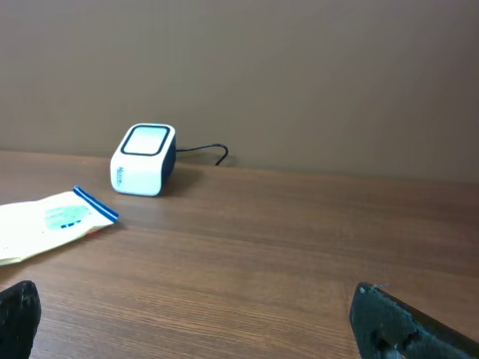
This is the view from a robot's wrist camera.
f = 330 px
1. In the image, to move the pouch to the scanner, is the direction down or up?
up
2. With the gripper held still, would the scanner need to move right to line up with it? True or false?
true
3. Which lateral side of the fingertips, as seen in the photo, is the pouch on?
left
